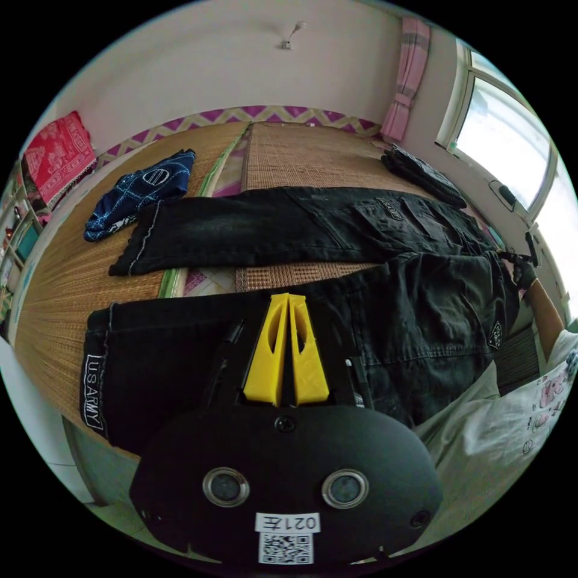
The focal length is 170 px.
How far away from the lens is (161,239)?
22.1 centimetres

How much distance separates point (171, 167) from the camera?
0.904 ft

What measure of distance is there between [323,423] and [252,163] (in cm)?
59.9

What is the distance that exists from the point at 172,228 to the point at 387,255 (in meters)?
0.373

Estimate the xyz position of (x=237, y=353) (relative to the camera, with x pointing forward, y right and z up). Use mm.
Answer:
(78, -26, -29)

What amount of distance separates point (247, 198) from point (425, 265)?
36.0cm

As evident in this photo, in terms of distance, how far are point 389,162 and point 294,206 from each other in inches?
26.66

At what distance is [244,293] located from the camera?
199 mm

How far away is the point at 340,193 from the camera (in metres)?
0.367

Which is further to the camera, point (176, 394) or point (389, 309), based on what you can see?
point (389, 309)

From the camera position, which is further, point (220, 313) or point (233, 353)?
point (220, 313)

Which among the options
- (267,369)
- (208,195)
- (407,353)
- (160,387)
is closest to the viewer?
(267,369)

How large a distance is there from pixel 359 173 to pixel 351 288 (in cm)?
51.7

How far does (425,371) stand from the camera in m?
0.171

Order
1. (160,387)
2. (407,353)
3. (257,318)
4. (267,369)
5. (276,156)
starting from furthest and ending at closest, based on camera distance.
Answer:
(276,156)
(407,353)
(160,387)
(257,318)
(267,369)

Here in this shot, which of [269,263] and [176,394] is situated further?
[269,263]

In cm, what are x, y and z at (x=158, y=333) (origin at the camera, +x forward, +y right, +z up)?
(15.0, -14.6, -4.3)

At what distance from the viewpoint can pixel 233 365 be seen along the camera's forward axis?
72mm

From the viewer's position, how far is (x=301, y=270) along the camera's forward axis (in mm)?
238

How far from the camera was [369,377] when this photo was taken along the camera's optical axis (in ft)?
0.541

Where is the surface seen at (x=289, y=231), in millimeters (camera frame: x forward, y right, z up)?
(267, -3, 103)

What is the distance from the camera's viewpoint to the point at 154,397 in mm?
120

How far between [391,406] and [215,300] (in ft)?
0.784
